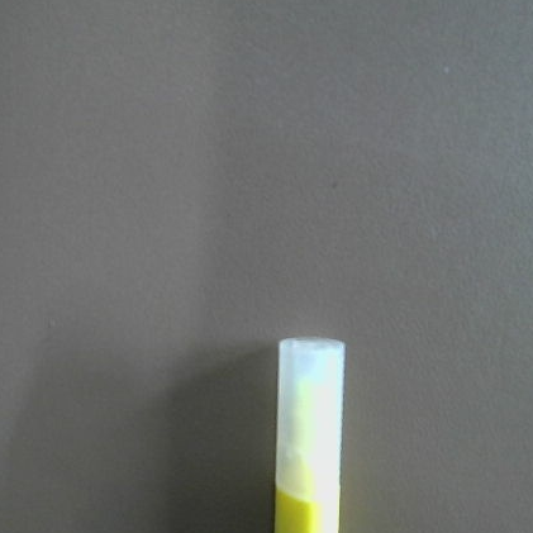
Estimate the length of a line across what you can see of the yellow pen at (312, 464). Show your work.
True span ≈ 1.5 cm
Edge pixels: (276, 463), (339, 465)
Span in the image = sqrt((339 - 276)^2 + (465 - 463)^2) = 63 px
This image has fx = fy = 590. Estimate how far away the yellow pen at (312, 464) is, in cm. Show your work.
Distance = focal length * true span / span in the image = 590 * 1.5 / 63 = 14.0 cm
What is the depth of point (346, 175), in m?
0.143
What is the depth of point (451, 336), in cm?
14.6
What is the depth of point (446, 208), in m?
0.144
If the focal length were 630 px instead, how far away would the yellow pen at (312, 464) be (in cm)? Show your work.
Distance = focal length * true span / span in the image = 630 * 1.5 / 63 = 15.0 cm
